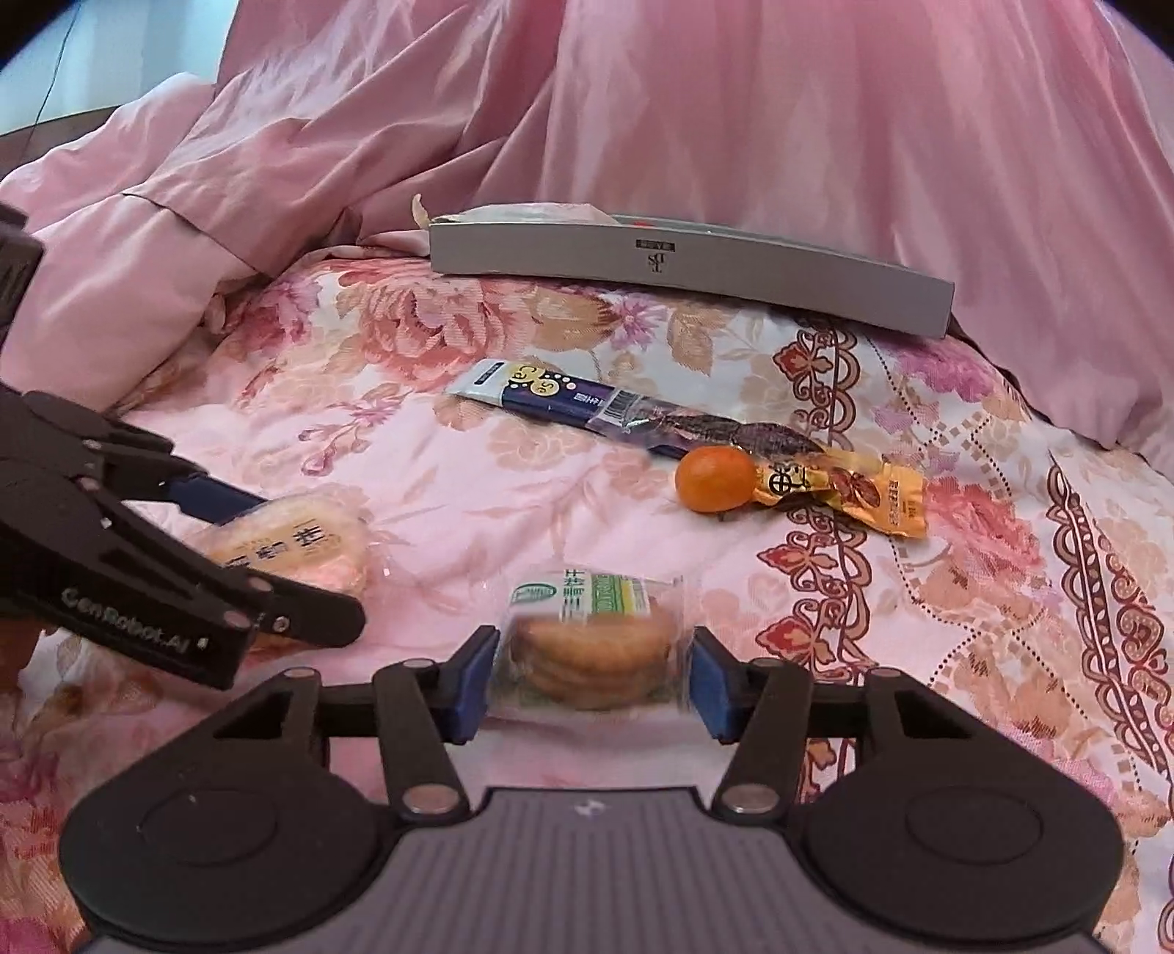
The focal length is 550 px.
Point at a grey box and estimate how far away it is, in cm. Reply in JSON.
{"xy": [682, 271], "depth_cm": 28.9}
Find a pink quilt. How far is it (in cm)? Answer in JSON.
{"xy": [806, 111], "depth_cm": 39.9}
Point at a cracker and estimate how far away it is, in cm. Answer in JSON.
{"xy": [294, 550], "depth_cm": 17.6}
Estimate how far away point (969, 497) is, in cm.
24.4
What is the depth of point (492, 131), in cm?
49.2
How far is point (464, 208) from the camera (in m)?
0.50
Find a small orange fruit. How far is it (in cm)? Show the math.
Location: (715, 477)
Edges: (674, 481), (758, 479)
Span in the image = sqrt((758 - 674)**2 + (481 - 479)**2) = 84 px
True span ~ 3.7 cm
Distance = focal length * true span / span in the image = 550 * 3.7 / 84 = 24.2 cm
